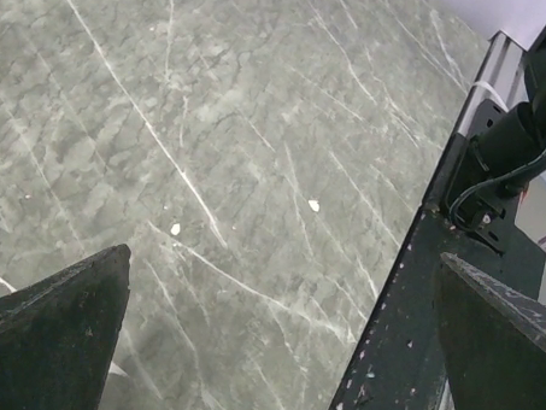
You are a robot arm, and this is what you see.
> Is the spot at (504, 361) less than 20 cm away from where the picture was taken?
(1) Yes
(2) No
1
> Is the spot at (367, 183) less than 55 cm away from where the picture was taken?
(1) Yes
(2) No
1
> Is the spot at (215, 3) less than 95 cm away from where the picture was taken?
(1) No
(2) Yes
2
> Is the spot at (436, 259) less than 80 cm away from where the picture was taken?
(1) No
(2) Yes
2
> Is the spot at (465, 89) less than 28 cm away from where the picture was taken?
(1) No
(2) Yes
1
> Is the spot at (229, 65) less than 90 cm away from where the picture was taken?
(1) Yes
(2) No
1
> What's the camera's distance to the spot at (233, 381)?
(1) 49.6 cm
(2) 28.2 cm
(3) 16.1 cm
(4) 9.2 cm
2
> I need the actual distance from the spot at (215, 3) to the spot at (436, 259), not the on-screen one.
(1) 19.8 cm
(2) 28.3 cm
2
